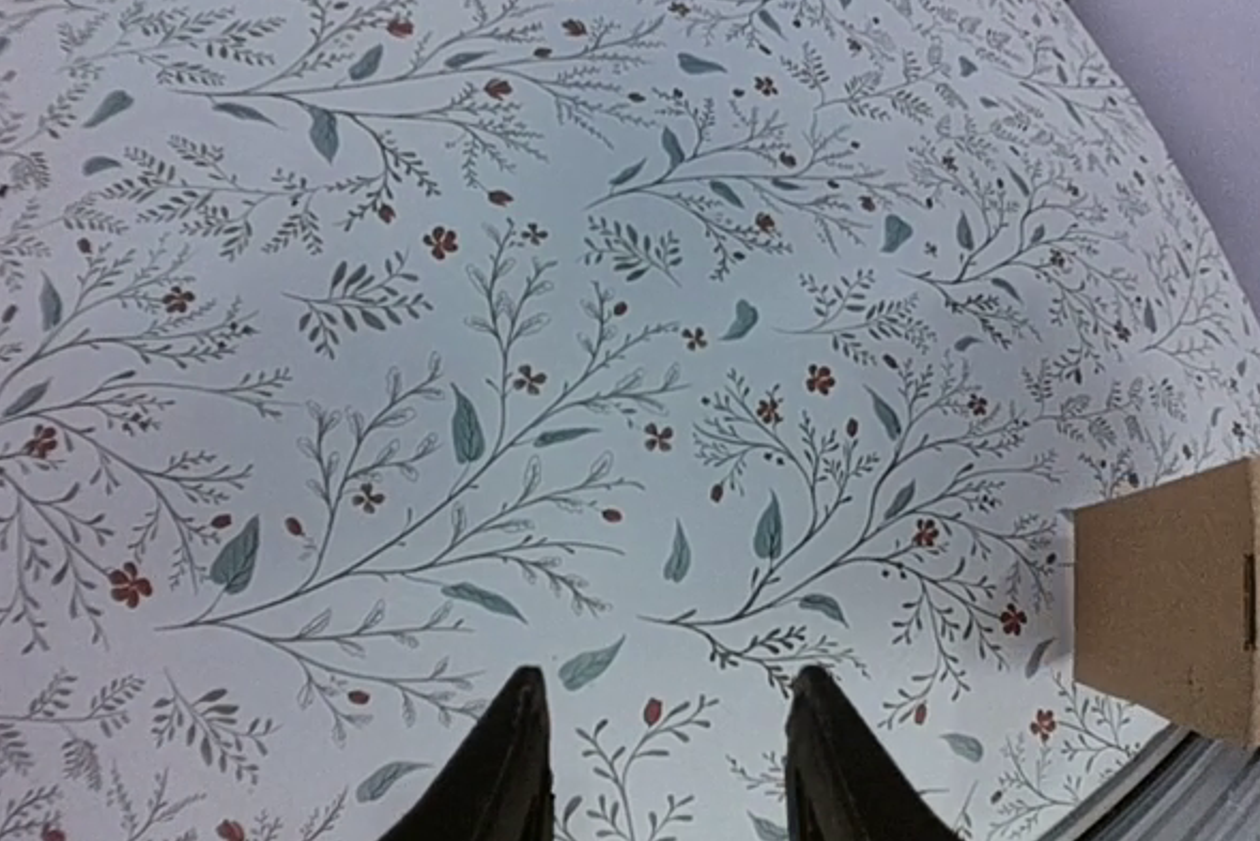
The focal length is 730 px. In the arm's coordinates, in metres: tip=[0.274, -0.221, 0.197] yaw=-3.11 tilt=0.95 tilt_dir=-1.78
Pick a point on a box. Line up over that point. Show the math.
Box: pixel (1216, 576)
Where the gripper would land: (510, 679)
Offset right in the picture ~ 0.245 m
Offset up in the picture ~ 0.017 m
Picture right, in the arm's axes = (cos(yaw), sin(yaw)) = (cos(-3.11), sin(-3.11)) = (-1.000, -0.032)
Picture up, in the arm's axes = (-sin(yaw), cos(yaw)) = (0.032, -1.000)
Move = offset right * picture right + offset up * picture up = 0.245 * (-1.000, -0.032) + 0.017 * (0.032, -1.000) = (-0.244, -0.025) m
Target = tip + move = (0.274, -0.221) + (-0.244, -0.025) = (0.030, -0.246) m
Length of the move = sqrt((-0.244)**2 + (-0.025)**2) = 0.245 m
Lined up already (within 0.02 m)? 0.245 >= 0.02, so no
